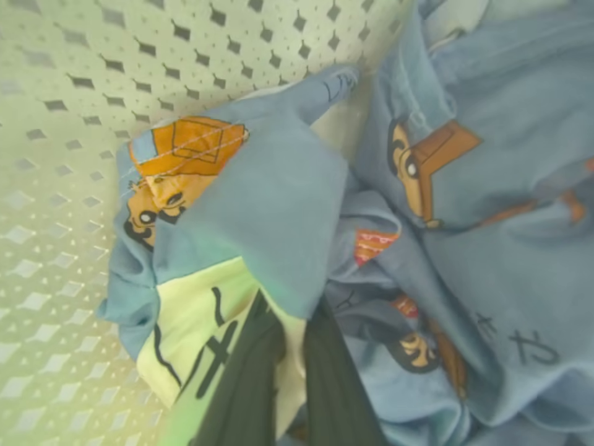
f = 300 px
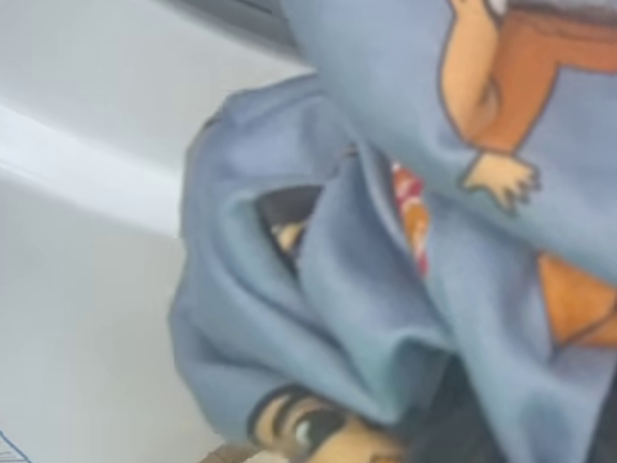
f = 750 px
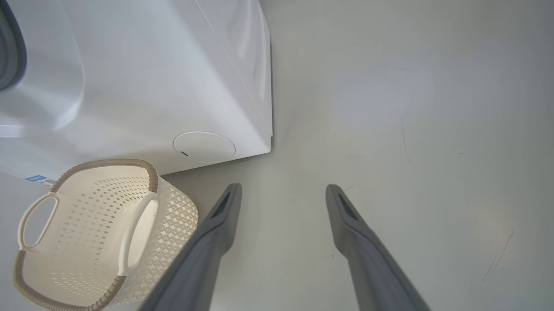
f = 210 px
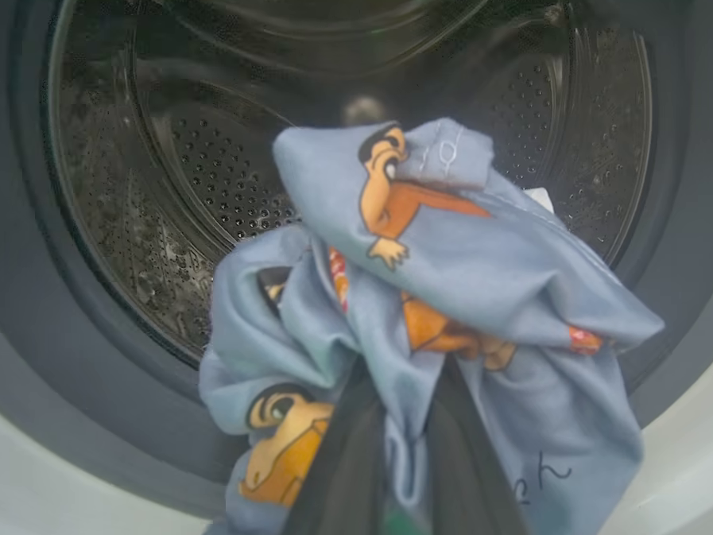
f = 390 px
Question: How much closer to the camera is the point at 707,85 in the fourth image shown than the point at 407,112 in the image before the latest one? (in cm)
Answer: 26.4

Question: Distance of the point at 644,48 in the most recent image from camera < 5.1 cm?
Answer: Nope

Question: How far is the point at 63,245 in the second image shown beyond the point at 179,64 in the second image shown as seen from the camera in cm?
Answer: 4.6

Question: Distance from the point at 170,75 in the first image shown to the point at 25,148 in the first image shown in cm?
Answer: 5.5

